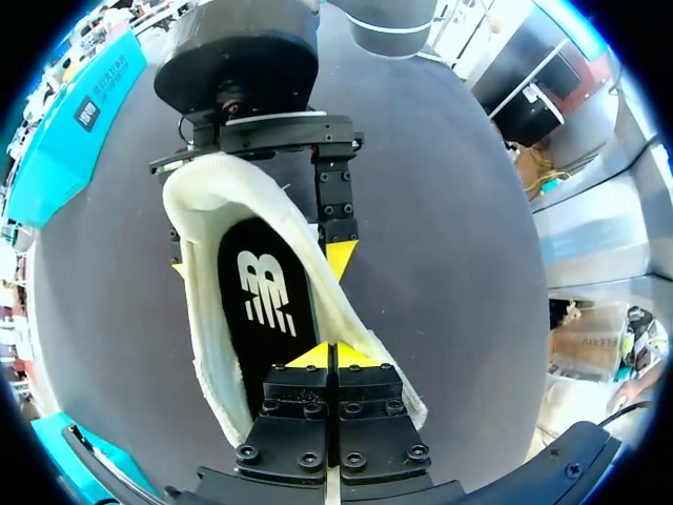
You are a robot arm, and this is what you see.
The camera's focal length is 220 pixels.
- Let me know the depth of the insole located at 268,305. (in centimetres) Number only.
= 13.9
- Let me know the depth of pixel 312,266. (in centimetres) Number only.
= 9.5
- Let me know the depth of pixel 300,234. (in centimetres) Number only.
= 8.8
